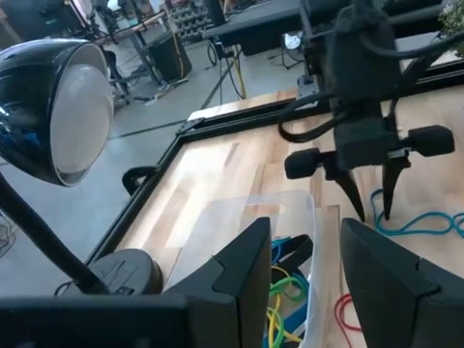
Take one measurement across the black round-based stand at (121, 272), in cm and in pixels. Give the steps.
Actual size ≈ 8.8 cm
Endpoints: (95, 274), (161, 270)
Size in pixels = sqrt((161 - 95)^2 + (274 - 270)^2) = 66 px
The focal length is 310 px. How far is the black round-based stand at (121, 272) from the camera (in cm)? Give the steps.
Distance from the camera = focal length * actual size / size in pixels = 310 * 8.8 / 66 = 41.3 cm
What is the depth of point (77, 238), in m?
2.153
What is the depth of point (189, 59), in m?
4.794
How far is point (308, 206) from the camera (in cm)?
44.5
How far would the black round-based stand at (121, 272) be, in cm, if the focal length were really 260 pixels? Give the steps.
Distance from the camera = focal length * actual size / size in pixels = 260 * 8.8 / 66 = 34.7 cm
